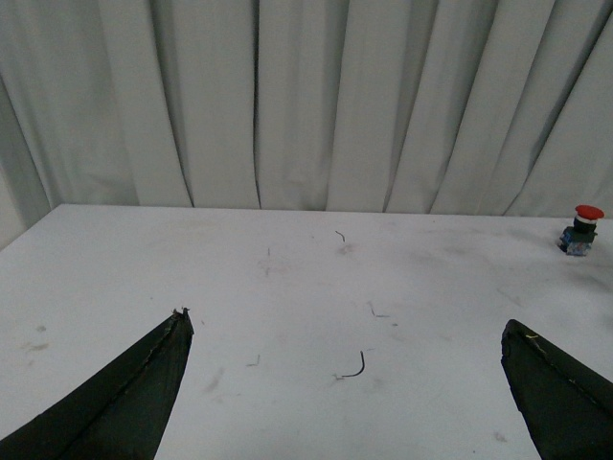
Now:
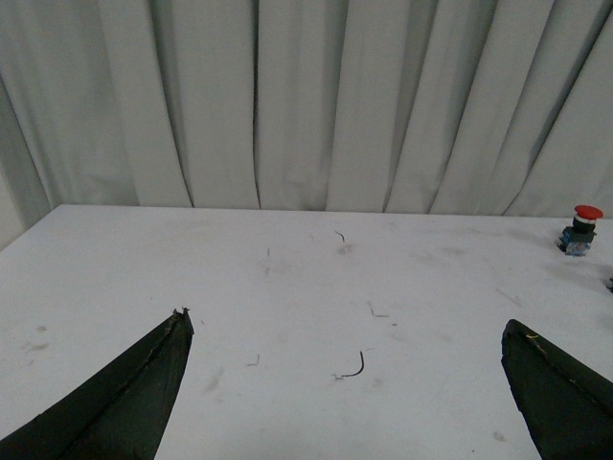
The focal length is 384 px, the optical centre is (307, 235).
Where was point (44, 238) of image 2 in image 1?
[44, 238]
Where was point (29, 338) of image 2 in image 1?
[28, 338]
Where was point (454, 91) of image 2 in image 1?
[455, 91]
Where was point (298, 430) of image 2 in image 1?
[298, 431]
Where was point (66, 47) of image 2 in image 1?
[66, 47]
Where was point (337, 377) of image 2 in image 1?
[338, 377]
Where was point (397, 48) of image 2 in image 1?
[398, 48]
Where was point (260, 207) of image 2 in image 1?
[260, 207]
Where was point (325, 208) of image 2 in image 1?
[325, 208]
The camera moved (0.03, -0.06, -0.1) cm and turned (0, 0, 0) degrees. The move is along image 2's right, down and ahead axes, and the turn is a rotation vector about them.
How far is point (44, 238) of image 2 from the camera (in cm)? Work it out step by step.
Match in image 1: (44, 238)
Lens distortion: small
With the camera's turn undone = (44, 238) rotated by (0, 0, 0) degrees = (44, 238)
Shift in x = 44 - 44 = 0 px, too small to triangulate
Estimated depth ≈ 60.0 cm
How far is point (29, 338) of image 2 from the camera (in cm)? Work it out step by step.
Match in image 1: (28, 338)
Lens distortion: small
With the camera's turn undone = (28, 338) rotated by (0, 0, 0) degrees = (28, 338)
Shift in x = 28 - 29 = -1 px, too small to triangulate
Estimated depth ≈ 42.3 cm
